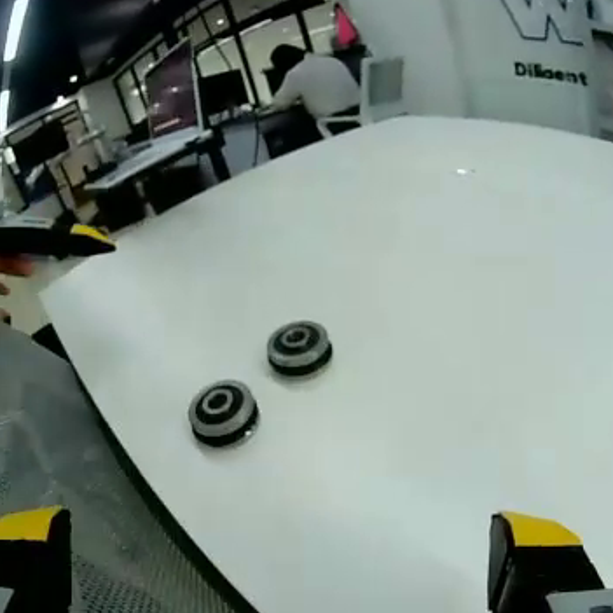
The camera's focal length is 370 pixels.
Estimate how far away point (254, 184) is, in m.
0.576
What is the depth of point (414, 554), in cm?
13.4
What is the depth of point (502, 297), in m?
0.238
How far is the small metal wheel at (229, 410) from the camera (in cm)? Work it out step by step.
Real size: about 4.3 cm
Endpoints: (190, 424), (256, 402)
Size in pixels = sqrt((256 - 190)^2 + (424 - 402)^2) = 70 px
Depth = focal length * real size / size in pixels = 370 * 4.3 / 70 = 22.7 cm
